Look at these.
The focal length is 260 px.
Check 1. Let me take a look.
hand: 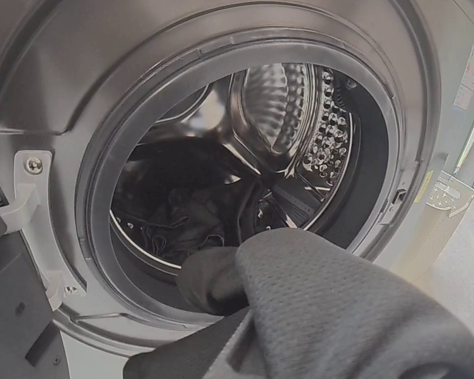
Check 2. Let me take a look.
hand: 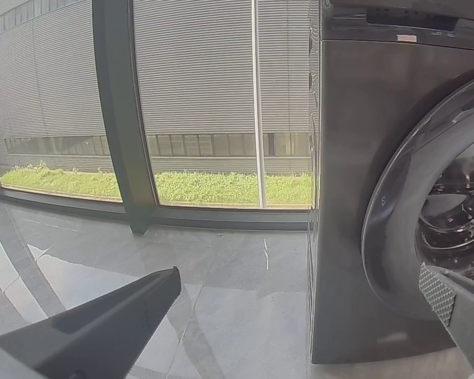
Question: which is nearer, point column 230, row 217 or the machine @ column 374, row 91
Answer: the machine @ column 374, row 91

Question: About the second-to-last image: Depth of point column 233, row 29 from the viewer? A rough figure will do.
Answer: 130 mm

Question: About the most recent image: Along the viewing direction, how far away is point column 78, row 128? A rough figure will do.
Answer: 1180 mm

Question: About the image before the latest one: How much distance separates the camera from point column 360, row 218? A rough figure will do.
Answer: 307 mm

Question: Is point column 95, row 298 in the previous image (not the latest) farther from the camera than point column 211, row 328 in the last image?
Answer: no

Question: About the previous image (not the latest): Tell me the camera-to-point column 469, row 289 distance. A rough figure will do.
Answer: 702 mm

